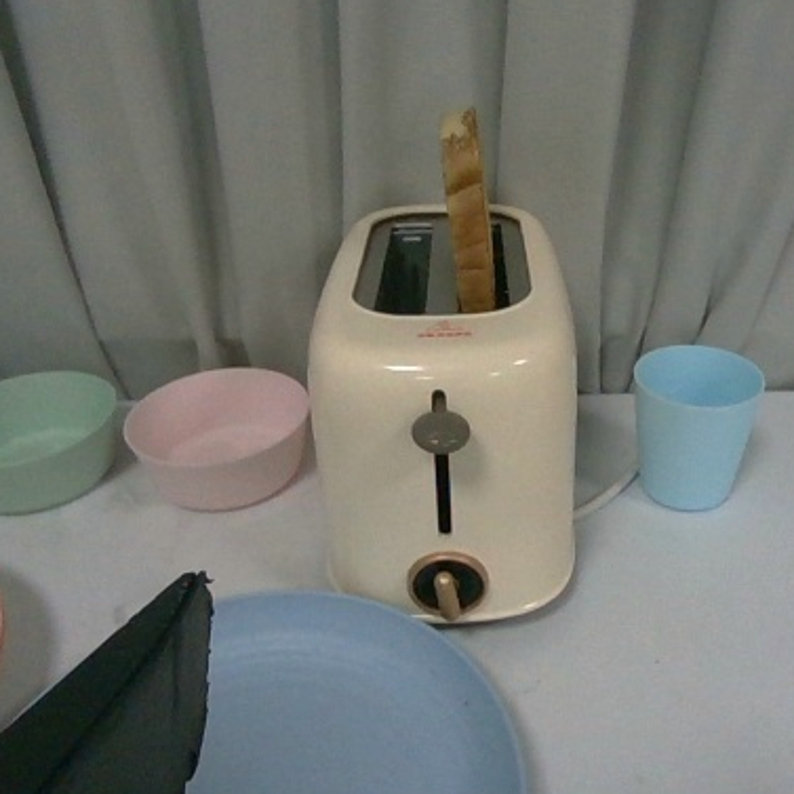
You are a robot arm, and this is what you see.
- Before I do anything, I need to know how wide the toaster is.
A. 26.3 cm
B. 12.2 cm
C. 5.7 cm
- B. 12.2 cm
